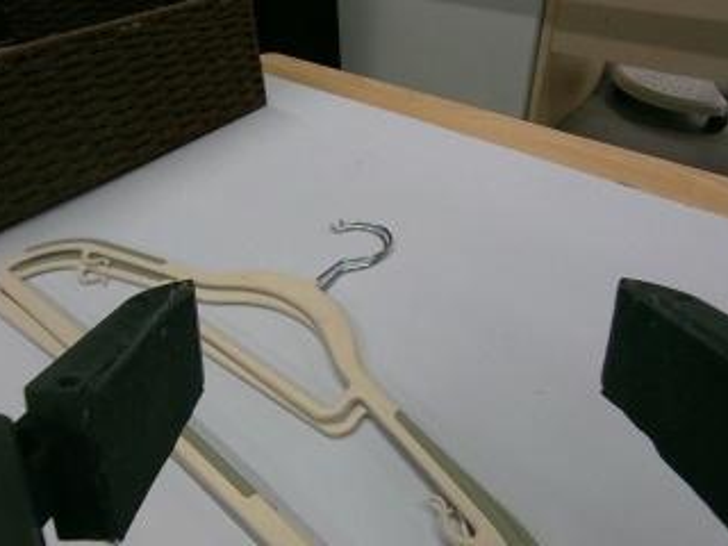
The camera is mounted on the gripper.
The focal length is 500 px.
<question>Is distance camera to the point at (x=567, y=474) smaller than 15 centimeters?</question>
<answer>no</answer>
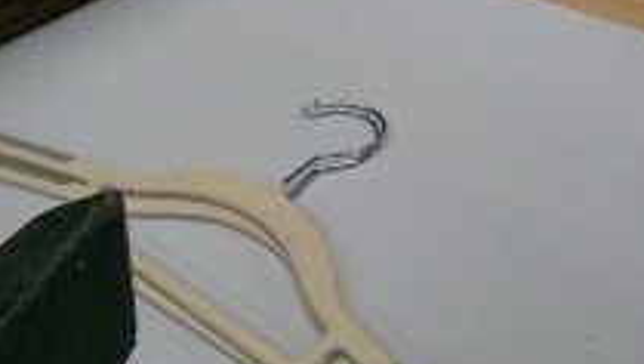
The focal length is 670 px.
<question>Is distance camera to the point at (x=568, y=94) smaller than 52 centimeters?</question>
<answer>yes</answer>
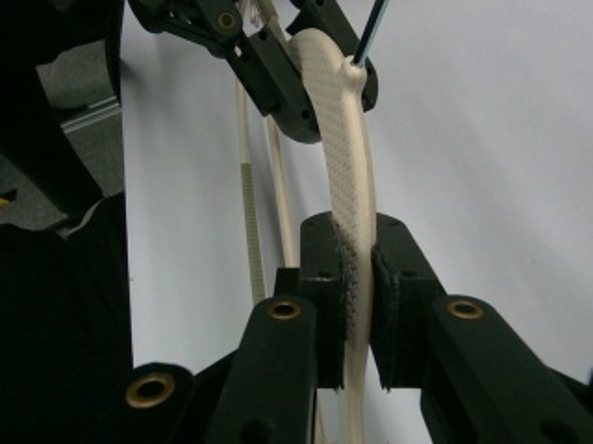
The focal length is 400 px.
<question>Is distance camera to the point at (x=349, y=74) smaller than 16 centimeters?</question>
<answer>yes</answer>
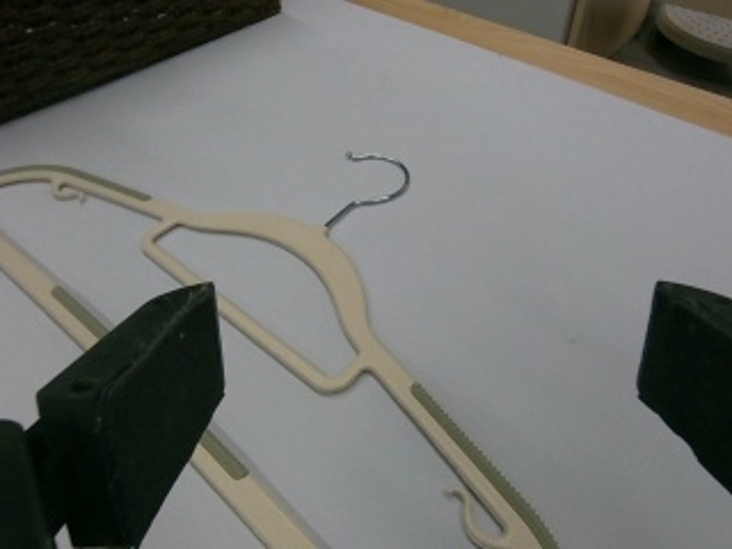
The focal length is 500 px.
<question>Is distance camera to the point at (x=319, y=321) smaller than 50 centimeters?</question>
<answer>yes</answer>
